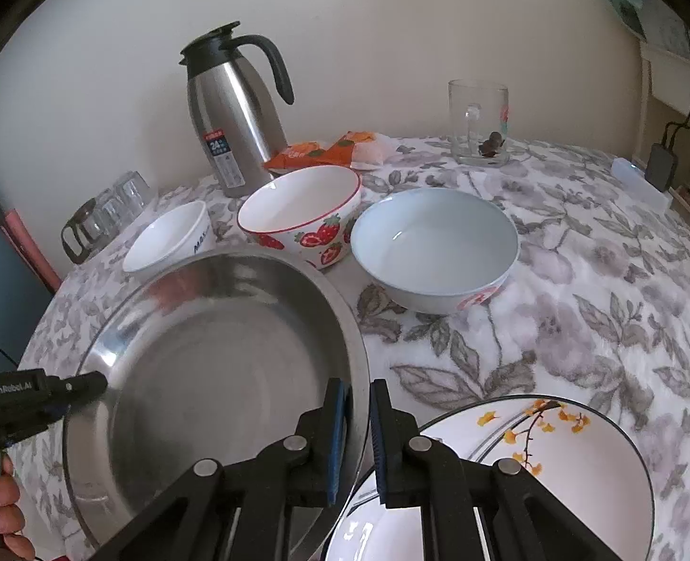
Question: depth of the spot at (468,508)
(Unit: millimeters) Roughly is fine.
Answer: About 46 millimetres from the camera.

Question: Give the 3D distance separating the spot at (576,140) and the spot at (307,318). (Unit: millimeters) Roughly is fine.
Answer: Around 605 millimetres.

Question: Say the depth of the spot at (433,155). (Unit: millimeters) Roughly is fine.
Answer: Roughly 388 millimetres from the viewpoint.

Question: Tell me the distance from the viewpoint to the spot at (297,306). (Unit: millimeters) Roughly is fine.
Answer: Roughly 179 millimetres from the viewpoint.

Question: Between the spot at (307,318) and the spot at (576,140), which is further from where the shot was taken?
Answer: The spot at (576,140), I'd say.

